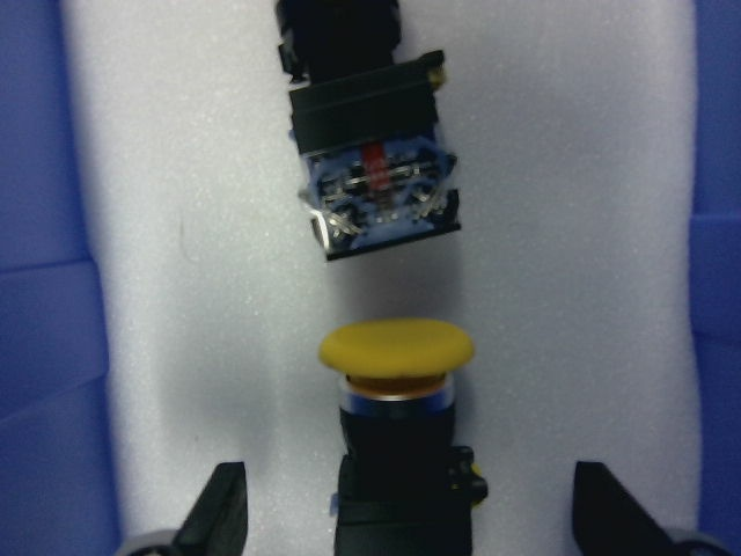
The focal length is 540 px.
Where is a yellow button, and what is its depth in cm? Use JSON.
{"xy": [389, 348], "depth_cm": 13.3}
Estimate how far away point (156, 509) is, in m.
0.158
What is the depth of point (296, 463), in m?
0.158
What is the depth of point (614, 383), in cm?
15.5
